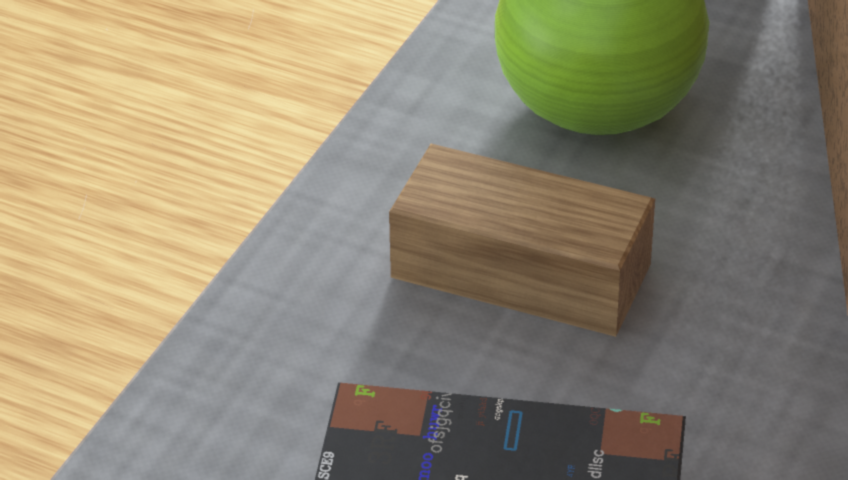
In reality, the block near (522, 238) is 38 millimetres wide.
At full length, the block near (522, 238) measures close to 72 millimetres.
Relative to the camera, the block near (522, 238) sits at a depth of 652 millimetres.
